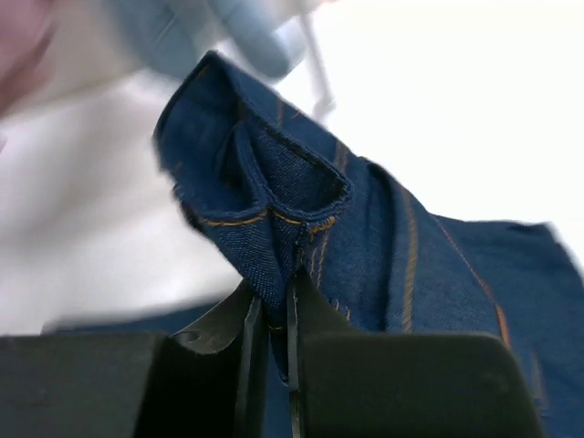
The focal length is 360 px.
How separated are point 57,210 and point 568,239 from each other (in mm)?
645

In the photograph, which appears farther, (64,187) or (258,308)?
(64,187)

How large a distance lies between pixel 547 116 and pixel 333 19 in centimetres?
31.6

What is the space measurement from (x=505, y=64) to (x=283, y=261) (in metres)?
0.469

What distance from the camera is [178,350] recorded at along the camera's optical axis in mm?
36

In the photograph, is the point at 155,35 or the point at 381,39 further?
the point at 381,39

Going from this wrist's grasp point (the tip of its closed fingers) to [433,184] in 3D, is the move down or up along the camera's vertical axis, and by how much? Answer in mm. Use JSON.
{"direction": "up", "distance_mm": 61}

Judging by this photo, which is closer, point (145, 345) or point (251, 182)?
point (145, 345)

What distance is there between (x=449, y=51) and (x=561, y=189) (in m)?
0.226

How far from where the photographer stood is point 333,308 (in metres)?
0.092

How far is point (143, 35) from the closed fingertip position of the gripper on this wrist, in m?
0.211

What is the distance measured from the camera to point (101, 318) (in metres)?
0.441

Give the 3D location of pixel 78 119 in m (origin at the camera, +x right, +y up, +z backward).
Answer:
(-0.353, 0.169, -0.587)

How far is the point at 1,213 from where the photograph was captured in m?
0.549

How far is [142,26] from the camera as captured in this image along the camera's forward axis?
0.250 meters

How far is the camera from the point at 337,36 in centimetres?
51.2

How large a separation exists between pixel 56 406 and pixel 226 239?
3.19 inches

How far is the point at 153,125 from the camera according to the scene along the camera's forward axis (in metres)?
0.541

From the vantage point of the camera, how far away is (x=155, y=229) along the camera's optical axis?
47.3 cm

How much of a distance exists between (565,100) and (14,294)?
737 mm

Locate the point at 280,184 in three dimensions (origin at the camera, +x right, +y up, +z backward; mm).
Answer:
(-5, 13, -130)

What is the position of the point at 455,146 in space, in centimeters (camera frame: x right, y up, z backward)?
(18.9, 8.8, -41.9)

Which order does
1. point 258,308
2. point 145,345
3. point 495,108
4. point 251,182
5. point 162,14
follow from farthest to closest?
point 495,108
point 162,14
point 251,182
point 258,308
point 145,345

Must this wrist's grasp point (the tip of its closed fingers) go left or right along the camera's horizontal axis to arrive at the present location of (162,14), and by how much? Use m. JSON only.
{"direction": "left", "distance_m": 0.083}

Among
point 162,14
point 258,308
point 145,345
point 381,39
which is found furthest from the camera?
point 381,39

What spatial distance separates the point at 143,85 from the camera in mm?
581

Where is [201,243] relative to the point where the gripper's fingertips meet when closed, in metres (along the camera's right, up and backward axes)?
(-0.110, -0.008, -0.301)
